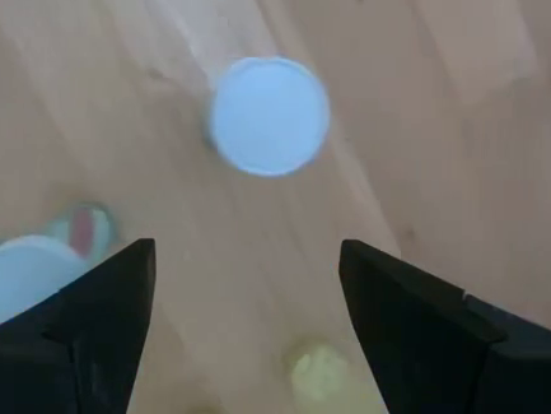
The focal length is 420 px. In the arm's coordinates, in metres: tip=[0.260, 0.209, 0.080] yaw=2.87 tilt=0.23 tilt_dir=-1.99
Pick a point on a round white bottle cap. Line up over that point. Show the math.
Round white bottle cap: at (270, 116)
Spot straight below the gripper: (241, 214)
Offset right in the picture ~ 0.000 m
Offset up in the picture ~ 0.035 m
Picture right, in the arm's axes = (cos(yaw), sin(yaw)) = (cos(2.87), sin(2.87)) = (-0.963, 0.268)
Picture up, in the arm's axes = (-sin(yaw), cos(yaw)) = (-0.268, -0.963)
Move = offset right * picture right + offset up * picture up = 0.000 * (-0.963, 0.268) + 0.035 * (-0.268, -0.963) = (-0.009, -0.034) m
Goal = tip + move = (0.260, 0.209) + (-0.009, -0.034) = (0.251, 0.175) m
Distance to move = sqrt((-0.009)**2 + (-0.034)**2) = 0.035 m
Already lined up (within 0.02 m)? 0.035 >= 0.02, so no
